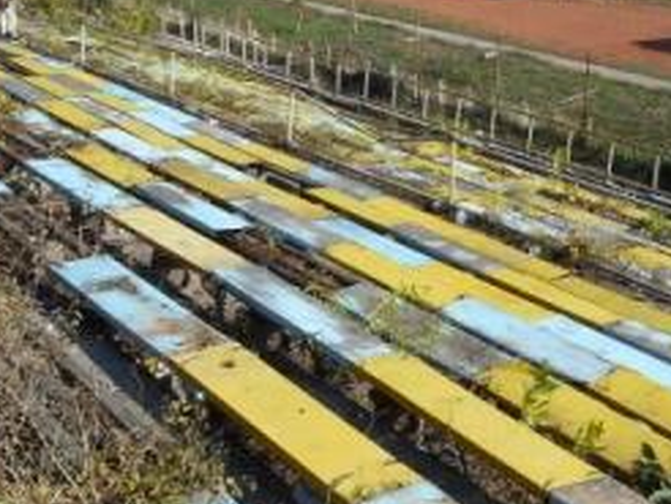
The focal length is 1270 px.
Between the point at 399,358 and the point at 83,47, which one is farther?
the point at 83,47

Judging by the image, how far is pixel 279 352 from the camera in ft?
31.9

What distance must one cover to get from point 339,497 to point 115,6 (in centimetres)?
2969

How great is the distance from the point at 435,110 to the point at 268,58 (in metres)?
6.26

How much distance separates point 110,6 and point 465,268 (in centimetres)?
2509

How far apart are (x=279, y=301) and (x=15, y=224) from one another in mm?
3158

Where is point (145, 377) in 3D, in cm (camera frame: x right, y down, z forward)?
(-130, 86, 888)

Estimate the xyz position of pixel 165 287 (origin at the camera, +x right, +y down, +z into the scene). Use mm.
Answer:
(-1431, 297, 10842)

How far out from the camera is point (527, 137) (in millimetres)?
23679

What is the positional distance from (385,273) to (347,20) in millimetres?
28292

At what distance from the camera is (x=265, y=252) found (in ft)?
38.4

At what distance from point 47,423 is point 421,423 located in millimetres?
2424

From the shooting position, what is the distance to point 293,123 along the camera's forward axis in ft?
61.2

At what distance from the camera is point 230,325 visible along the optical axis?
10190 mm

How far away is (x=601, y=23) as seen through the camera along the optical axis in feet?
128

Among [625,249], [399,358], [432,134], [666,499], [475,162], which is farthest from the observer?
[432,134]

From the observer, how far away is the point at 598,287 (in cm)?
1176

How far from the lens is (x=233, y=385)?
7.88m

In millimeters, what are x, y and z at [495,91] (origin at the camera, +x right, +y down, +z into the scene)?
(3449, -3478, 27101)

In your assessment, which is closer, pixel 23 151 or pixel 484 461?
pixel 484 461

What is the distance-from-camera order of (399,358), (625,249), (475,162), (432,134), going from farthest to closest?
1. (432,134)
2. (475,162)
3. (625,249)
4. (399,358)

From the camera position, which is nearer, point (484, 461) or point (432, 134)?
point (484, 461)

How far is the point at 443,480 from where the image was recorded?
7773 mm
